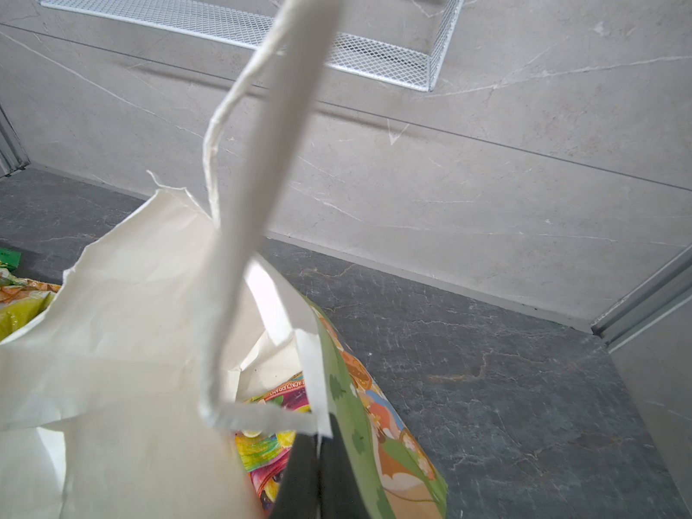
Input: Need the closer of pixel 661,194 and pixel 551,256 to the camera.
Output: Pixel 661,194
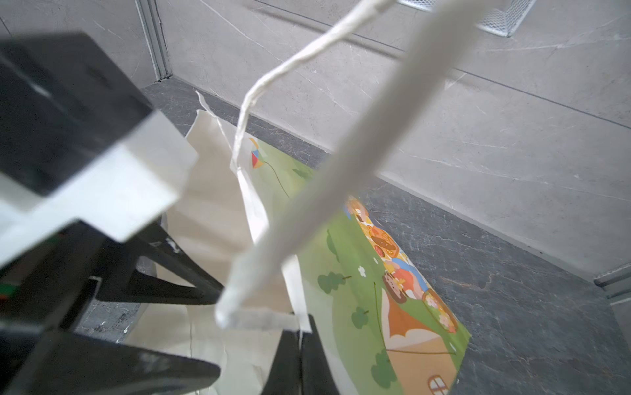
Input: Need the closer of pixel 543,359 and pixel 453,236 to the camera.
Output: Pixel 543,359
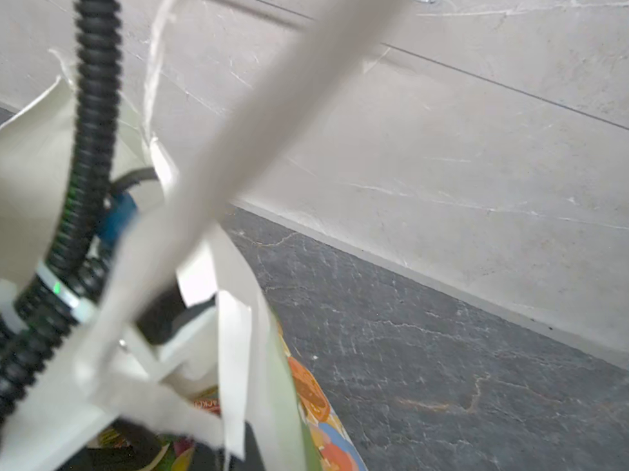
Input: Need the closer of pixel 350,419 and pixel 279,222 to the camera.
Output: Pixel 350,419
